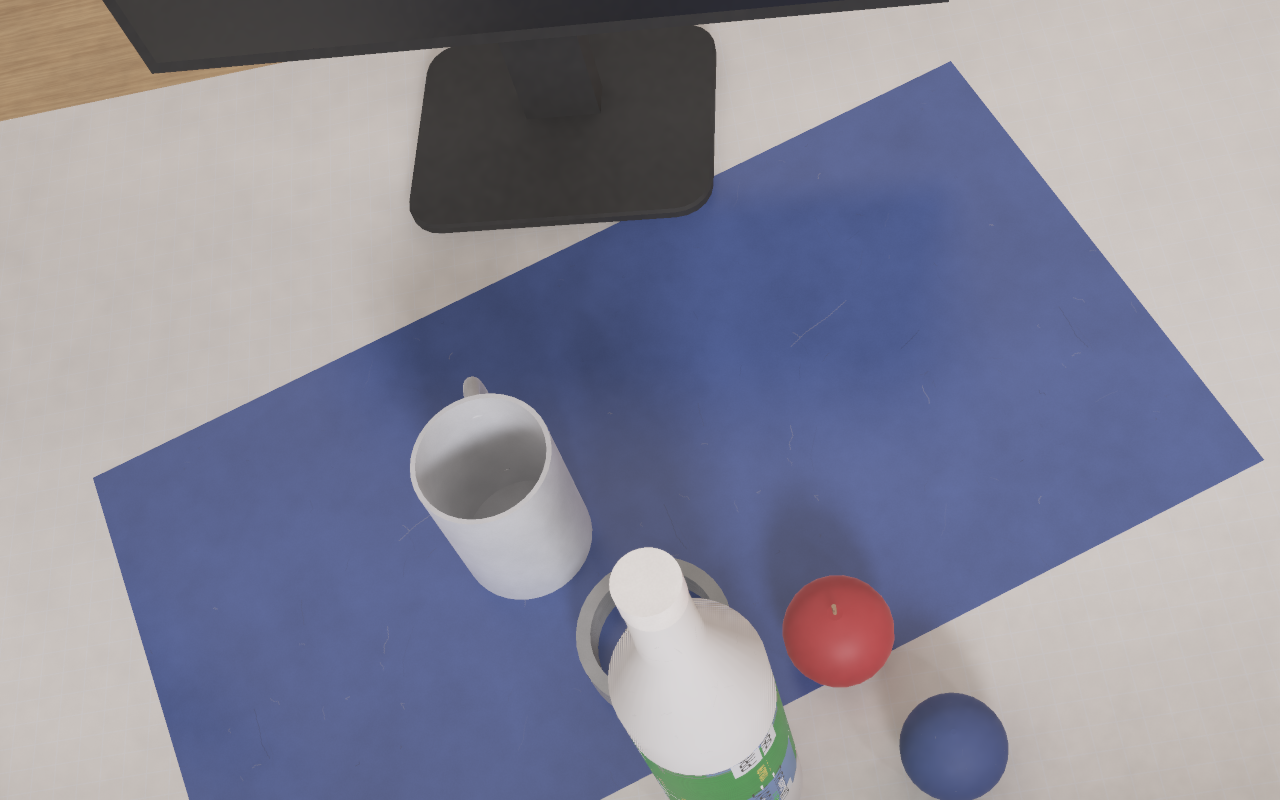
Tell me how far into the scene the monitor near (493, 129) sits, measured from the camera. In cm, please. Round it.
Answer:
114
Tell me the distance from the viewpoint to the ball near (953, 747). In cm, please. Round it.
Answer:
82
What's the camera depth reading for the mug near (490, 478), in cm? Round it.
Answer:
98
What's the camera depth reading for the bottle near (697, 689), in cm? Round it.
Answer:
68
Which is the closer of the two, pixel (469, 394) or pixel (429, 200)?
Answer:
pixel (469, 394)
